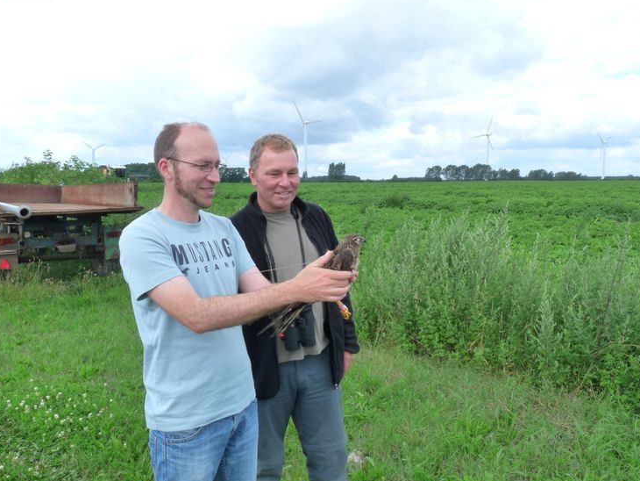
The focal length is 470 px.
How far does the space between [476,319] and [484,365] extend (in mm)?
494

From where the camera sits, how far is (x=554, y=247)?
41.7 ft

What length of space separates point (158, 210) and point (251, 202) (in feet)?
2.65

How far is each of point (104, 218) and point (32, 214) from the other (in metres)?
3.91

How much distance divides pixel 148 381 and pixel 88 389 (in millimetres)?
3101

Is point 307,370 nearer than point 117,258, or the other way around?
point 307,370

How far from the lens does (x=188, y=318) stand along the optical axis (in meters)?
1.69

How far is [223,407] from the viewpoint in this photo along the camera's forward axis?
1945mm

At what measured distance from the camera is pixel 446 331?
5.25m

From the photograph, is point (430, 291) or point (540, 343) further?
point (430, 291)

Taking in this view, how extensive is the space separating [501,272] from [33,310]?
6.57 m

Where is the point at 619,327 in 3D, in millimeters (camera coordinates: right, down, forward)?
(2765, 806, 4310)

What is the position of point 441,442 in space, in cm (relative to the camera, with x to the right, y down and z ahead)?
(96, 159, 366)

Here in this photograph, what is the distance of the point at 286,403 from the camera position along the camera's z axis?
2583 mm

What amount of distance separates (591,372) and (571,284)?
950 millimetres

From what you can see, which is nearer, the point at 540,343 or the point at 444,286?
the point at 540,343

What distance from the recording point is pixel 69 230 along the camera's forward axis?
918 centimetres

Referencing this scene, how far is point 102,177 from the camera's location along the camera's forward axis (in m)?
14.2

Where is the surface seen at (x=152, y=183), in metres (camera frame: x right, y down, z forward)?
(-15.66, -5.27, 43.31)

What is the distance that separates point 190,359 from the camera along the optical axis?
1891mm

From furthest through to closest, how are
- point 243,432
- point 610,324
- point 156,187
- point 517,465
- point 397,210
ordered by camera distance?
point 156,187
point 397,210
point 610,324
point 517,465
point 243,432

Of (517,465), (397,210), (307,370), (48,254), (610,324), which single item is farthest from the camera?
(397,210)

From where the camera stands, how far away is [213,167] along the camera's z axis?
200cm
